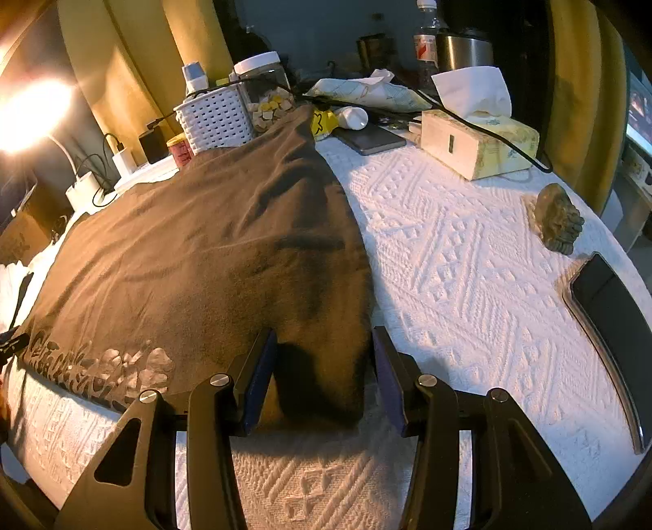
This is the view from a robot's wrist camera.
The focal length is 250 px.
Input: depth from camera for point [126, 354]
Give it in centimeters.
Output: 13.7 cm
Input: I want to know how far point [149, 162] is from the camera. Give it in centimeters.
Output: 37.0 cm
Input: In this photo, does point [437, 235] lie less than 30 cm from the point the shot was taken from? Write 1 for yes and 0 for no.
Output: 1
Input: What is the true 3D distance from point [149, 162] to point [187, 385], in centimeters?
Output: 44.9 cm
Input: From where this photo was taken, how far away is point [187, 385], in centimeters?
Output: 11.9 cm
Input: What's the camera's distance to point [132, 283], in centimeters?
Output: 18.4 cm
